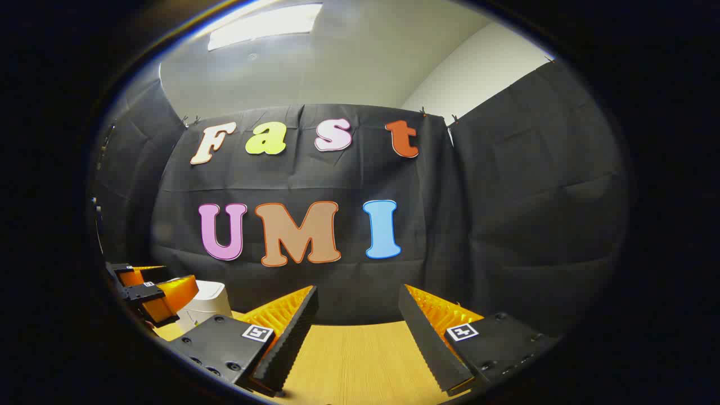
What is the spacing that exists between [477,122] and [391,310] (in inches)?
50.83

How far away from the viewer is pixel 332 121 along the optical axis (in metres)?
0.883

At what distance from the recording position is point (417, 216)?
79.2 centimetres

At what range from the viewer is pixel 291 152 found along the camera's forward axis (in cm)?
81.7

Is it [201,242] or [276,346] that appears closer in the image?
[276,346]

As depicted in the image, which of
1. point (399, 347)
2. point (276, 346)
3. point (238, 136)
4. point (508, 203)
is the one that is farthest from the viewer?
point (238, 136)

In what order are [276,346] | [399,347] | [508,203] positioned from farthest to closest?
[508,203]
[399,347]
[276,346]

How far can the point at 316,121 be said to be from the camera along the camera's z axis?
0.881 m

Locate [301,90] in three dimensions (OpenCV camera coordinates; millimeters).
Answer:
(-586, -1623, 1493)

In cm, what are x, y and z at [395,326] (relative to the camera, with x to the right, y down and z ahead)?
(16.4, 49.3, 63.0)

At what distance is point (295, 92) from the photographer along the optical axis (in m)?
1.509

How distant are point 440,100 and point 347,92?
103.8cm

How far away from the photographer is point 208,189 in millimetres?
712

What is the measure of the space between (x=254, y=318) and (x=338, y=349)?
0.572 m

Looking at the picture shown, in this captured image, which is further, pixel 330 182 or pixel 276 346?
pixel 330 182

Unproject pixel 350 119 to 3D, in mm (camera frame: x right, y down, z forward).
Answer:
(-28, -650, 909)

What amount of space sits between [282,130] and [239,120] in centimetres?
35.7

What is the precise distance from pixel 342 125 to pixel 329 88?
127.4 cm

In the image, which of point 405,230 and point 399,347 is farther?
point 405,230

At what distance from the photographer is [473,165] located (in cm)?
84.4

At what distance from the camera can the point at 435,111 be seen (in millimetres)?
1273

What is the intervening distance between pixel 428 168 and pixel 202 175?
3.918ft

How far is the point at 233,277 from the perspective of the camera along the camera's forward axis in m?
0.674
